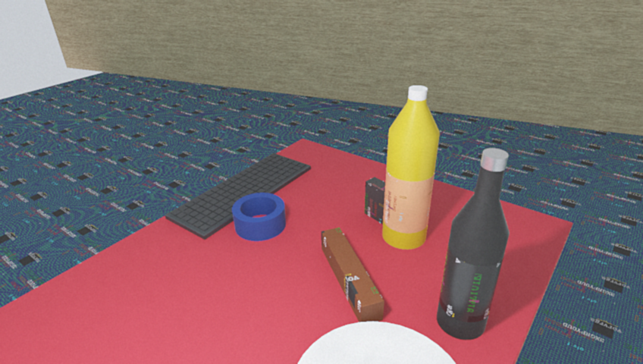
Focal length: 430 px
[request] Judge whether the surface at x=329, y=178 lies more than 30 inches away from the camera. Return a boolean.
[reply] true
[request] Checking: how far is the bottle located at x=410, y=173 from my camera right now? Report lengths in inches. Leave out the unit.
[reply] 29.6
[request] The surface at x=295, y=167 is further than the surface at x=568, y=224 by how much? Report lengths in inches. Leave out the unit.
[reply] 8.0
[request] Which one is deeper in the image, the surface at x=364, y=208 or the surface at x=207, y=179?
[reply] surface at x=207, y=179
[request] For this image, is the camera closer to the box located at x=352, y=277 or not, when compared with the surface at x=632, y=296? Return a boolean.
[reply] true
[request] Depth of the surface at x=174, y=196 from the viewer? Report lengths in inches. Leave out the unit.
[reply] 97.6
